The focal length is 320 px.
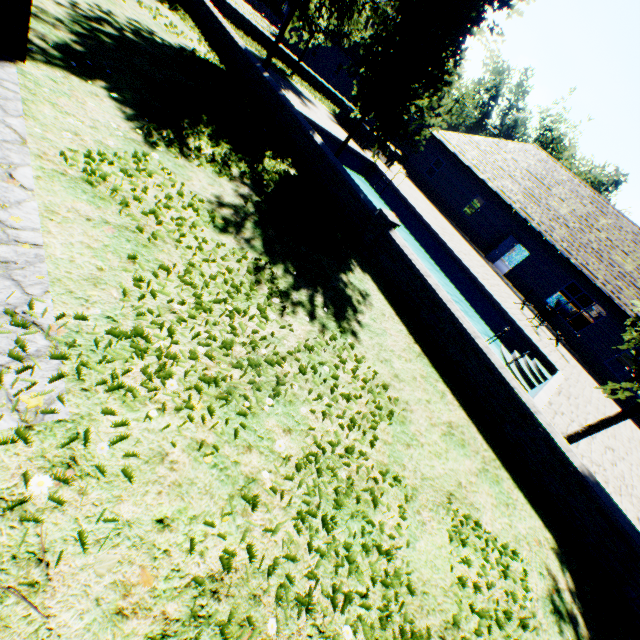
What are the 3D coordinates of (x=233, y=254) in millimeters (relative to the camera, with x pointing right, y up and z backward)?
(-1146, 868, -4238)

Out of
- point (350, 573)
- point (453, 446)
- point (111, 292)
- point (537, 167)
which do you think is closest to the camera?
point (350, 573)

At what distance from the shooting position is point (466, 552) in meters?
3.44

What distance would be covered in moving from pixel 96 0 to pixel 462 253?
17.2m

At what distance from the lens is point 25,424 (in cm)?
188

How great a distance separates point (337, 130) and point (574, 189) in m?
19.0

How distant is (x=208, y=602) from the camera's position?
1886 mm

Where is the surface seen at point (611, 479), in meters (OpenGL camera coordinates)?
(7.56, -4.14, -8.30)

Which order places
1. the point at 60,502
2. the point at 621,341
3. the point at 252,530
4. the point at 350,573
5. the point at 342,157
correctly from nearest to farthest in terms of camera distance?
the point at 60,502 → the point at 252,530 → the point at 350,573 → the point at 342,157 → the point at 621,341

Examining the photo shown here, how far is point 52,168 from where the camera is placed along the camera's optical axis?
3.27 metres

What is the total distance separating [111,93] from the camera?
498 cm

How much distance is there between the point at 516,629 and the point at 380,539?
1769 mm

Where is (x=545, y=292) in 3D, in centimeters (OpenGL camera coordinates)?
(1529, 187, -2170)

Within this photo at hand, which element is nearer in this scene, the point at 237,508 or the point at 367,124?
the point at 237,508

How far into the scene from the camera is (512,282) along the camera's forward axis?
2298 cm

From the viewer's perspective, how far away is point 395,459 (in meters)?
3.68

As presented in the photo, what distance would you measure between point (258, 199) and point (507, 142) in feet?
95.8

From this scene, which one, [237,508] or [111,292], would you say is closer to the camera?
[237,508]

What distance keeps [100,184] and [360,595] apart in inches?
184

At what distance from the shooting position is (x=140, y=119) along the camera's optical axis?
5.03m

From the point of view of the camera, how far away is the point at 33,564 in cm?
157

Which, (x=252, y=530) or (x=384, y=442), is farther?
(x=384, y=442)

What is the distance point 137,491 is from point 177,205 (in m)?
3.45
